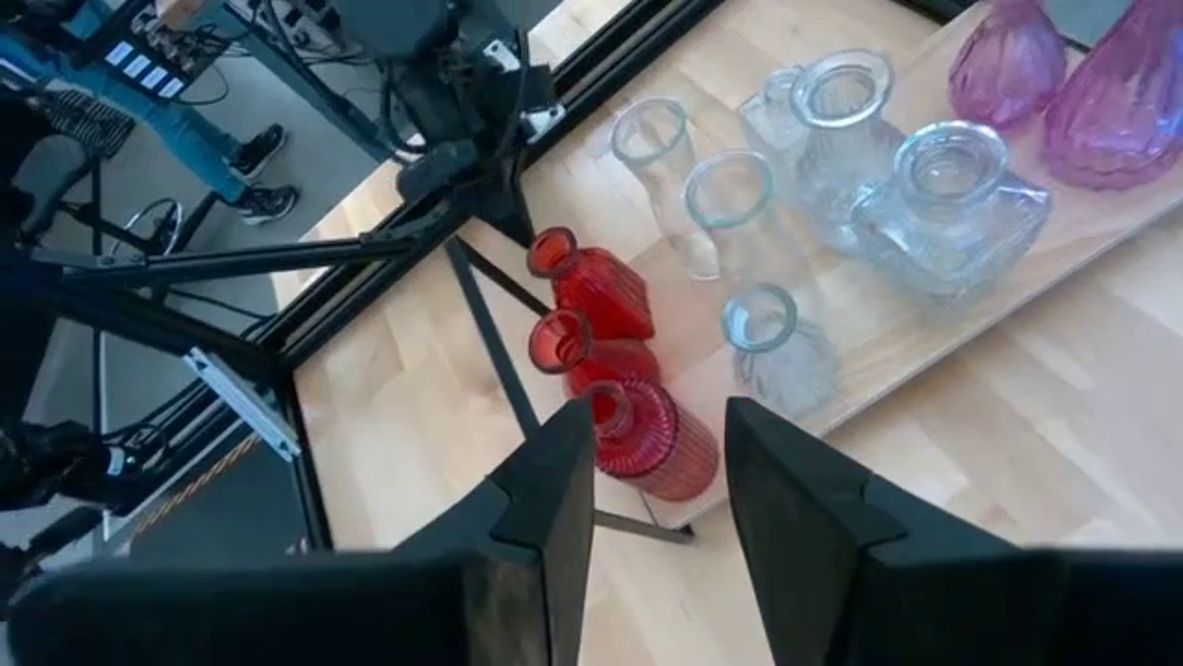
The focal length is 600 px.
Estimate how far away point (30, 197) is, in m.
2.241
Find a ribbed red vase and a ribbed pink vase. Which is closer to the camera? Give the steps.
Ribbed red vase: at (597, 285), depth ≈ 40.7 cm
Ribbed pink vase: at (1115, 111), depth ≈ 32.8 cm
Compare the depths: 32.8 < 40.7
Answer: ribbed pink vase
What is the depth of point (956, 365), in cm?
39.3
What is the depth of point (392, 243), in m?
0.638
